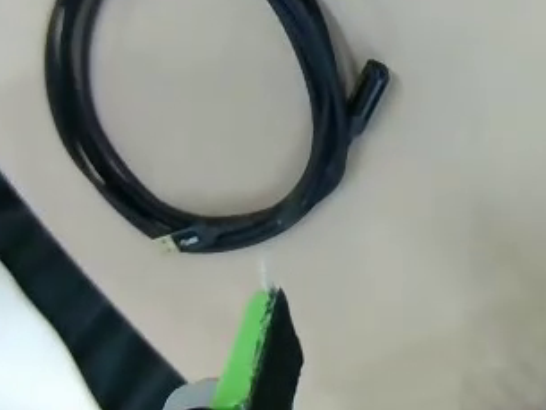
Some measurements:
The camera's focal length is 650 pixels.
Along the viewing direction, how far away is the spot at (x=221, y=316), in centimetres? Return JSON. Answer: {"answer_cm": 38.2}
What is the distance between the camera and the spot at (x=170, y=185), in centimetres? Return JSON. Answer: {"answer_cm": 34.8}
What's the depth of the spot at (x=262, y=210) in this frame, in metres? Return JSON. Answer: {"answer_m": 0.331}
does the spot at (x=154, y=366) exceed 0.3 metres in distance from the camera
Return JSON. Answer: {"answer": true}
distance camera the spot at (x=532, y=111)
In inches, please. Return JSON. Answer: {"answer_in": 10.3}
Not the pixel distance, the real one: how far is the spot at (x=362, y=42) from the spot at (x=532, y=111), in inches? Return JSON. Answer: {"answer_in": 3.2}
